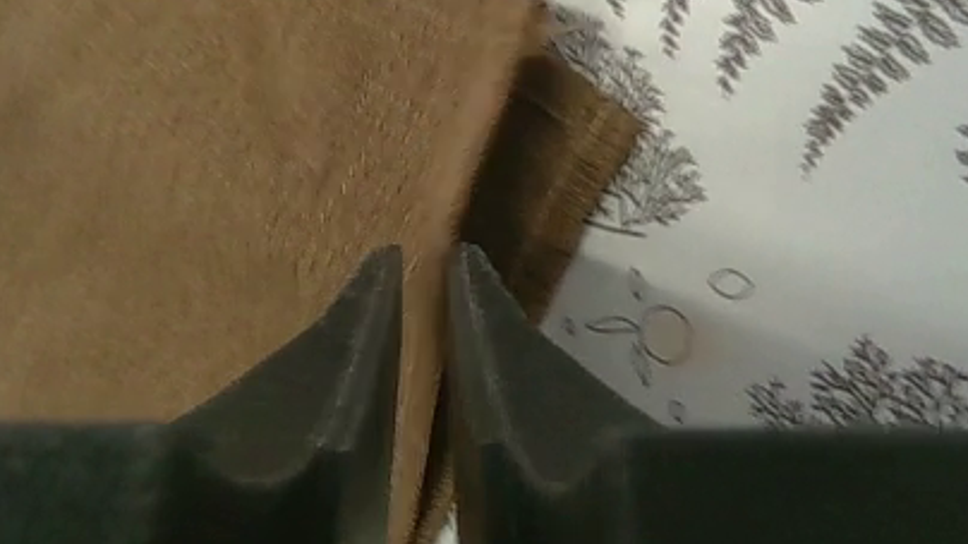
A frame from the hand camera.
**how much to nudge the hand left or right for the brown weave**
6.8 cm left

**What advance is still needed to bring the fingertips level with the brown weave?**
9.0 cm

